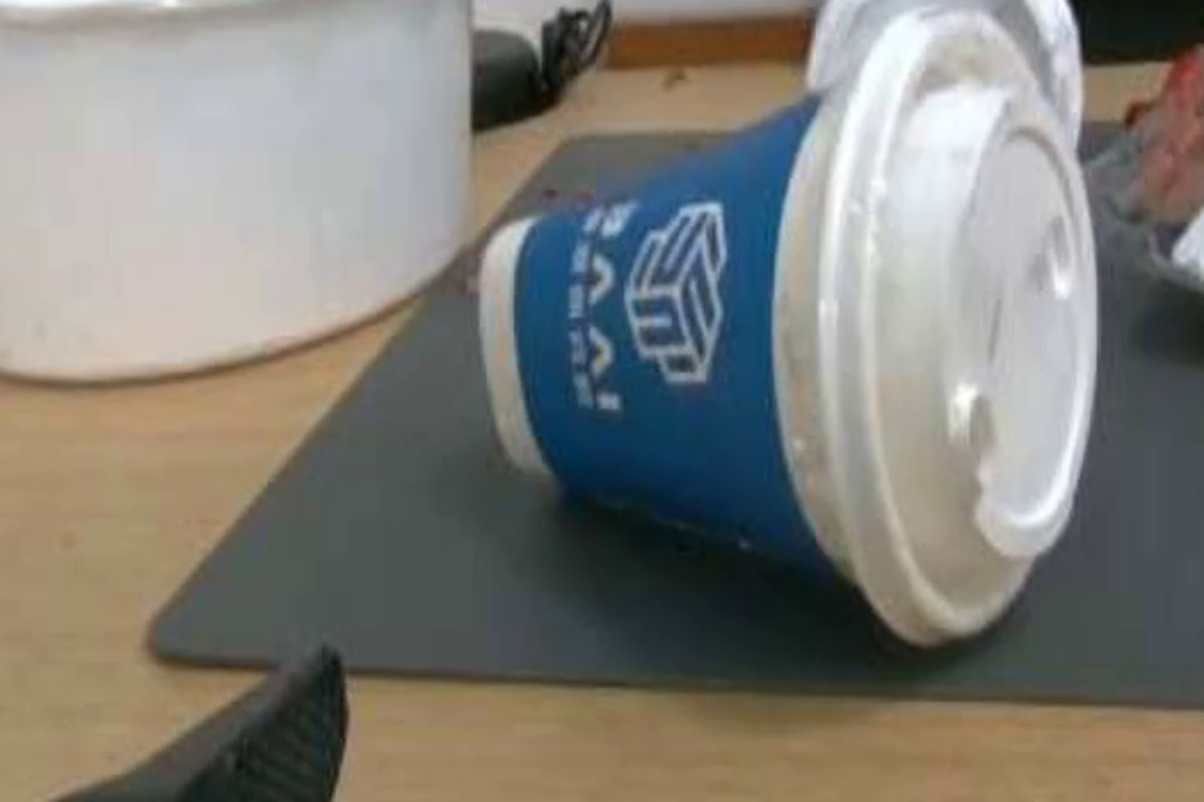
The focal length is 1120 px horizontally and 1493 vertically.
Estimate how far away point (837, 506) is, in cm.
19.2
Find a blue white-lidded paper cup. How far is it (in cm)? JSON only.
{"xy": [809, 346], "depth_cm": 18.8}
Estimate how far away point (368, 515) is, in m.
0.287
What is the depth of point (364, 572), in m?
0.267
